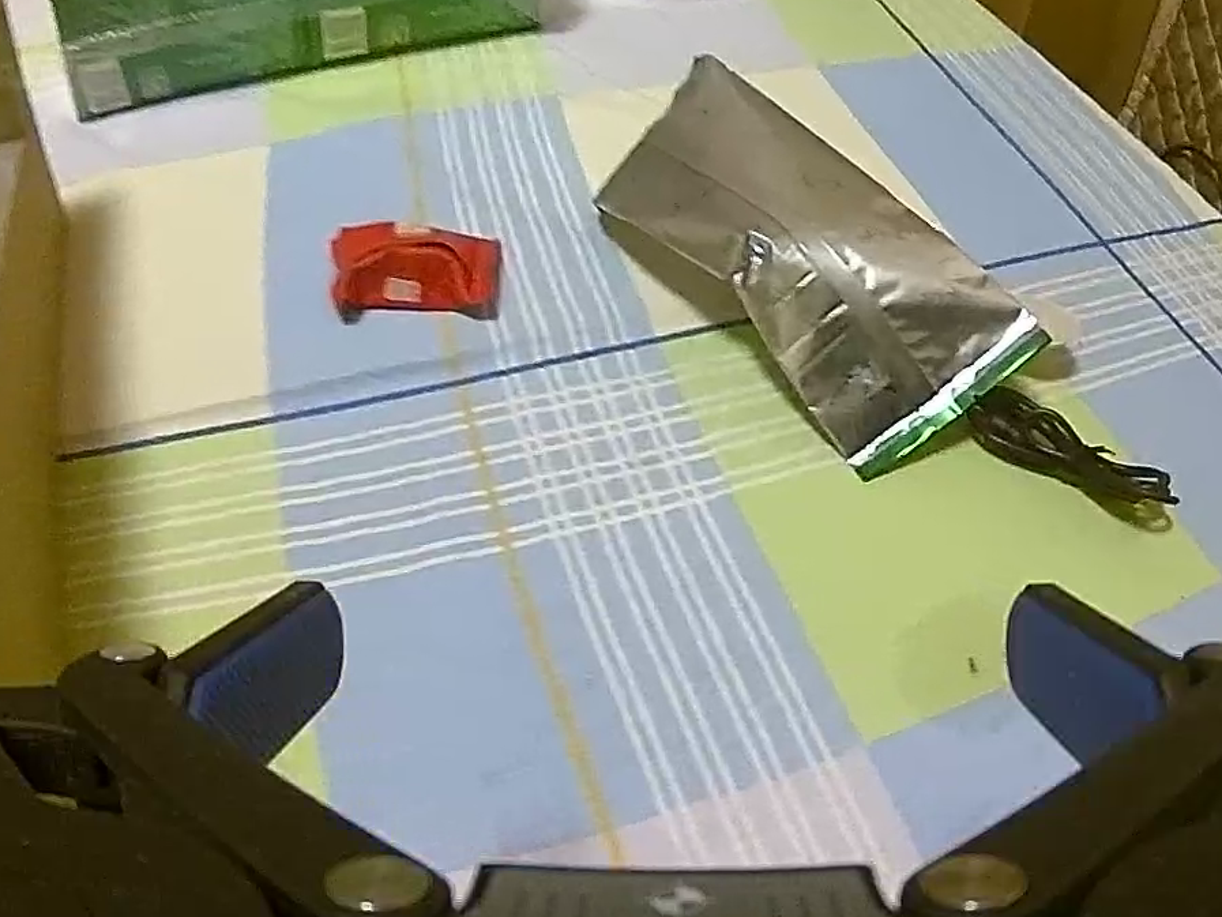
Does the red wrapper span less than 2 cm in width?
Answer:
No
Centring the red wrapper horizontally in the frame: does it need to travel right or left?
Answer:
Right
